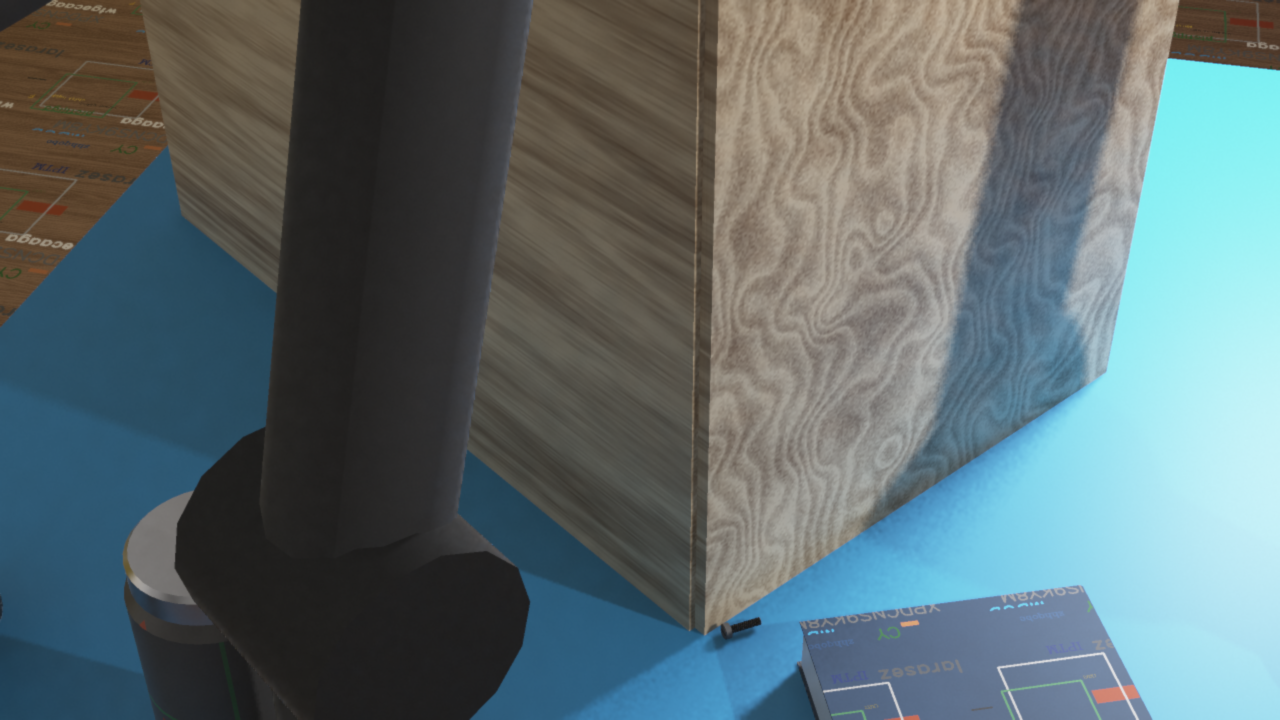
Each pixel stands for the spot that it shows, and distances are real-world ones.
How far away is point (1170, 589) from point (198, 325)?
551mm

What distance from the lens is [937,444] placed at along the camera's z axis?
0.884 m

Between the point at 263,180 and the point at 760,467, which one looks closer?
the point at 760,467

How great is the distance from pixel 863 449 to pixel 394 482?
14.23 inches

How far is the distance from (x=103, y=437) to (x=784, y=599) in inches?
14.70

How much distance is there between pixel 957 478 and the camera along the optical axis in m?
0.905

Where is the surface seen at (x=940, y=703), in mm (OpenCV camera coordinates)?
(128, 146, 751)

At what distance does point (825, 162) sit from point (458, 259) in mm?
255

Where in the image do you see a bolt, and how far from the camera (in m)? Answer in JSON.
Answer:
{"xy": [738, 627], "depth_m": 0.816}

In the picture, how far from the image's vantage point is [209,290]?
1.043 meters

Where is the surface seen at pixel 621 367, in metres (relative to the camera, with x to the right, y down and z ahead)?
(-0.008, 0.003, 0.771)

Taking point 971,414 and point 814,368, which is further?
point 971,414

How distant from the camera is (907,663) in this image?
2.522ft

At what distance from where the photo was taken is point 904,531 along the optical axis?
87.4cm

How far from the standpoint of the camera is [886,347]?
31.81 inches

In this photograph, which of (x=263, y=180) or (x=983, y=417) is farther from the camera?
(x=263, y=180)

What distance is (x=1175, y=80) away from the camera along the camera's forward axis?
123.7cm

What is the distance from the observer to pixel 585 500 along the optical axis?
33.38 inches
